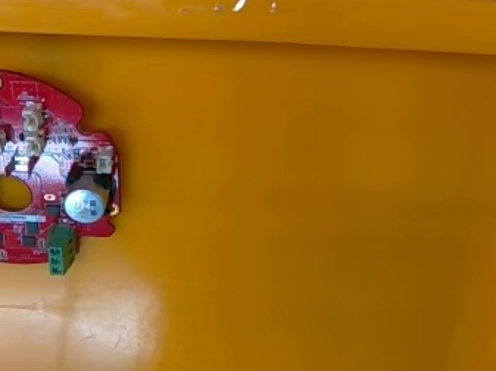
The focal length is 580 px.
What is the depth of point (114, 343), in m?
0.277
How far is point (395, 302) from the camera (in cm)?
27.3
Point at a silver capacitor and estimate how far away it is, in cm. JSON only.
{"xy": [86, 199], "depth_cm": 22.0}
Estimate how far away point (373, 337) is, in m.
0.281
